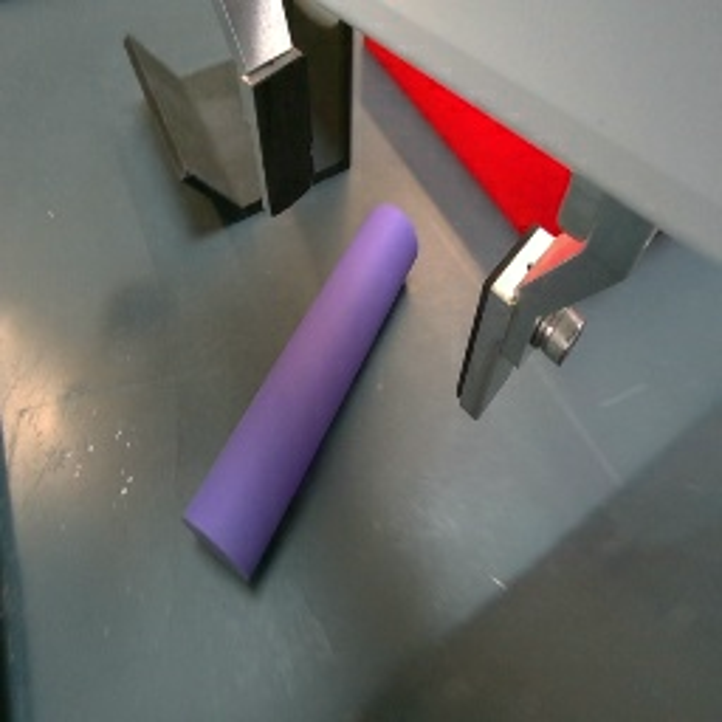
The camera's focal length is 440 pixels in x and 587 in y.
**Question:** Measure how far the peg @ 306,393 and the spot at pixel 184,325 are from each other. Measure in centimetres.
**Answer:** 9.2 cm.

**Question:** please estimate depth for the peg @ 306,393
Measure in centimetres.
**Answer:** 18.1 cm.

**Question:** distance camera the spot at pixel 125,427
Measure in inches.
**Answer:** 8.3 in.

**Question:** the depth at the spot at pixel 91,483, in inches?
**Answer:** 7.8 in.

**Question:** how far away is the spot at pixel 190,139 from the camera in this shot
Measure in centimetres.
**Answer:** 26.4 cm.

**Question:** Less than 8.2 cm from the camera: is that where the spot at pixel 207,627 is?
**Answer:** No.

